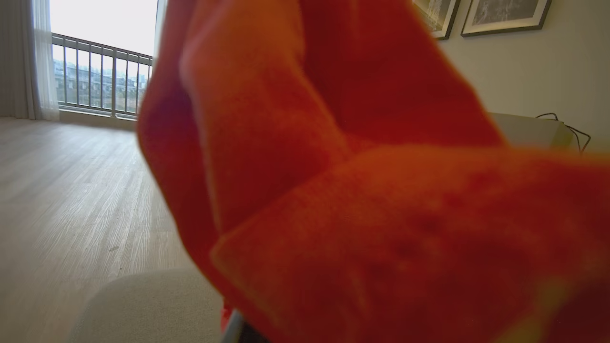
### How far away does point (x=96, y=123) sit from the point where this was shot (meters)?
Roughly 2.677 m

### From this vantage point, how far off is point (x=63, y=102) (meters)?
Roughly 2.561 m

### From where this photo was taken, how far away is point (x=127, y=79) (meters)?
Roughly 2.824 m

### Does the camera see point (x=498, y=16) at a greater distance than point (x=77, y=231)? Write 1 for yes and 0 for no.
1

